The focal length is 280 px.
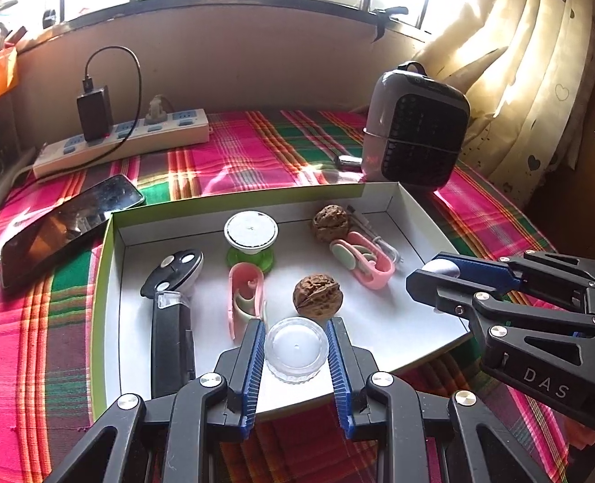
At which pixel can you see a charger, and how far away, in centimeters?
[93,113], 25.4 centimeters

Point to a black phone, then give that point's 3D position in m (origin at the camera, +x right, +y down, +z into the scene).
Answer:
(69, 223), at (-0.205, -0.019, 0.188)

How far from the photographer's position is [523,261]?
0.125 meters

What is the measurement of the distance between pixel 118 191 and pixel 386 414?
0.897 ft

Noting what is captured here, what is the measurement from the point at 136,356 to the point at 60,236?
0.453 ft

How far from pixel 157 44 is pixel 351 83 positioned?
36.9 cm

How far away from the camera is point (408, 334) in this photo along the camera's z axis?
0.173m

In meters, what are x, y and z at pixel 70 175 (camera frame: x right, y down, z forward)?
(-0.291, -0.090, 0.263)

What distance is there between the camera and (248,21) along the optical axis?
0.355m

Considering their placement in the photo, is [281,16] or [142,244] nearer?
[142,244]

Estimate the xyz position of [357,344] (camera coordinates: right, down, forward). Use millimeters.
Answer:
(38, 65, 164)

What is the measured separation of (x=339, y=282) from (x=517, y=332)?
131 millimetres

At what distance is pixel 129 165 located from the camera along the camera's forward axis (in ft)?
0.932

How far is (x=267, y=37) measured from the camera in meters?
0.385

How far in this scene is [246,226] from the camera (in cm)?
17.7

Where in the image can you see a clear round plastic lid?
(296, 347)

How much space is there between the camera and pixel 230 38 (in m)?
0.368

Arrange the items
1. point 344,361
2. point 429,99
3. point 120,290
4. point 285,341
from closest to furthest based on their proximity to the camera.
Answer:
point 344,361, point 285,341, point 120,290, point 429,99

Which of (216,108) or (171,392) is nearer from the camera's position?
(171,392)

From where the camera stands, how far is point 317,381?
14.4 centimetres

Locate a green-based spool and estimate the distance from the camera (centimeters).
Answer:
(249, 238), 17.1 centimeters
